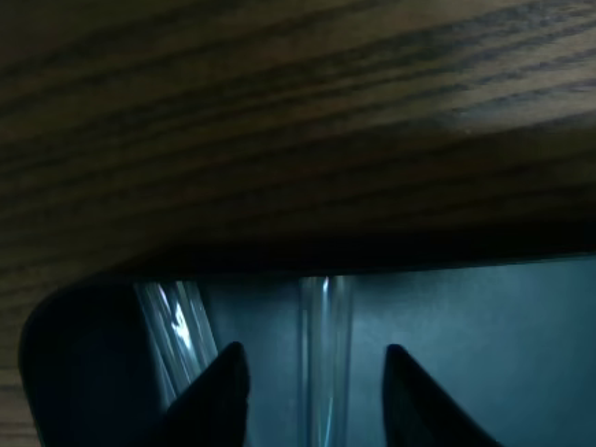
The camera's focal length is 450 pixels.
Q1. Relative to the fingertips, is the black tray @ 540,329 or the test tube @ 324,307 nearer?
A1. test tube

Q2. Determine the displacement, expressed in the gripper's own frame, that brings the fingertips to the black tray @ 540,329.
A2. 0.069 m right, then 0.021 m down, then 0.040 m forward

